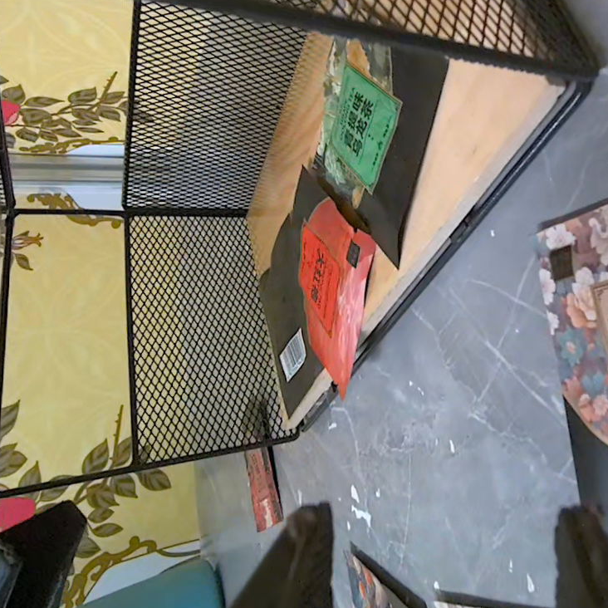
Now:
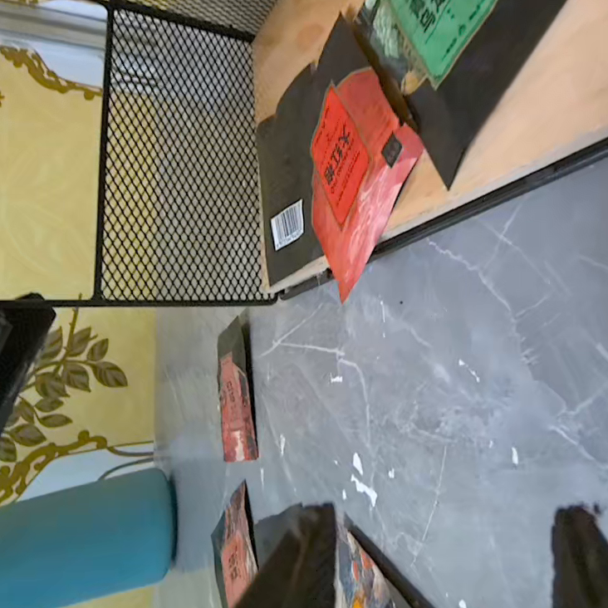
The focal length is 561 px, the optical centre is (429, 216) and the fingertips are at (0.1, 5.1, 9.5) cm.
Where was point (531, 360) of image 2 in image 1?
[451, 366]
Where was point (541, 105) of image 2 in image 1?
[441, 179]
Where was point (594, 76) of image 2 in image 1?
[465, 146]
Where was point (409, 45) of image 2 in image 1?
[349, 169]
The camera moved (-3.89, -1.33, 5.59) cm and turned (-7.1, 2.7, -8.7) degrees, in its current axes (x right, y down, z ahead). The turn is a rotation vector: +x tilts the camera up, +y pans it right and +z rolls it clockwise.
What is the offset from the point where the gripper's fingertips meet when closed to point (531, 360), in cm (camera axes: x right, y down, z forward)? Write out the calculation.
Match in image 1: (451, 366)
Lens distortion: small
Without the rotation = (451, 366) rotated by (7.1, -2.7, 8.7) degrees = (407, 293)
Parallax in x = 407 − 531 = -124 px
Pixels from centre = 407 − 429 = -22 px
Depth = (focal length × move right − pixels from centre × move ahead) / parallax = (561 × (-3.89) − (-22) × 5.59) / (-124) = (-2182.29 − (-122.98)) / (-124) = -2059.31 / (-124) = 16.6 cm
Right of the camera ≈ 3.0 cm
Down from the camera ≈ 4.0 cm
Offset = (right, down, depth) − fingertips = (3.0, 4.0, 16.6) − (0.1, 5.1, 9.5) = (2.9, -1.1, 7.1) cm
Is that point where the fingertips would close? no
